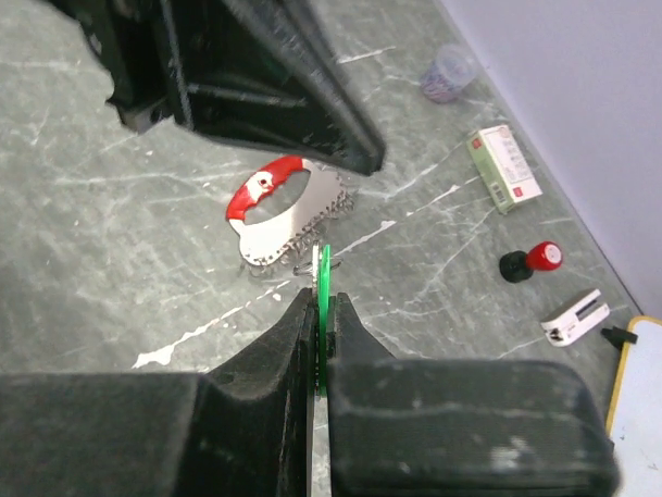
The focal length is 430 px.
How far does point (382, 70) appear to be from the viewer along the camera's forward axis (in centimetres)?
59.0

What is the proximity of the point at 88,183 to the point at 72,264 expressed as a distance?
8.5 cm

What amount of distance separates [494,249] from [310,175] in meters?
0.263

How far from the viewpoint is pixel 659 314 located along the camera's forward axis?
61.9cm

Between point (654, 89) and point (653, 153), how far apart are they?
0.264 feet

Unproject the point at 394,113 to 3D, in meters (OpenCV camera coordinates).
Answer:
(0.085, -0.182, 0.575)

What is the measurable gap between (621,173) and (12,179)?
72.8 cm

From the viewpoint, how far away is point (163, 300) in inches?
16.69

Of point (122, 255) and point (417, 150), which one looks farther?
point (417, 150)

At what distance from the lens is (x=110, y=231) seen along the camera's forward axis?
42.7 centimetres

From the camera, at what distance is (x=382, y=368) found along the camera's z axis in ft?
0.114

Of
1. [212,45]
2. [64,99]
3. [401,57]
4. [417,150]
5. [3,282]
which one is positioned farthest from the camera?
[401,57]

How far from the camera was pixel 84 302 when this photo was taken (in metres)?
0.402

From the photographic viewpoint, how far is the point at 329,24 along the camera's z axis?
584 mm

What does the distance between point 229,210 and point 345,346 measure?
396 millimetres

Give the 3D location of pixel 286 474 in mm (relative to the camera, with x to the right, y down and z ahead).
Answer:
(-7, 35, 66)

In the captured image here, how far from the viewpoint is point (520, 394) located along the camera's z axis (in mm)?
33

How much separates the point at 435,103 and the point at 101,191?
442 millimetres

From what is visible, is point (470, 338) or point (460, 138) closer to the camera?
point (470, 338)

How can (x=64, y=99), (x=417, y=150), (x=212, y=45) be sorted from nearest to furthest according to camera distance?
(x=212, y=45)
(x=64, y=99)
(x=417, y=150)

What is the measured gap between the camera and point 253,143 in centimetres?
18.1

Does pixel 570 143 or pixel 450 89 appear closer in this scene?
pixel 450 89

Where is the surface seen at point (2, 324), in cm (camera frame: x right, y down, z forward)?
(-28.8, 6.7, 37.9)
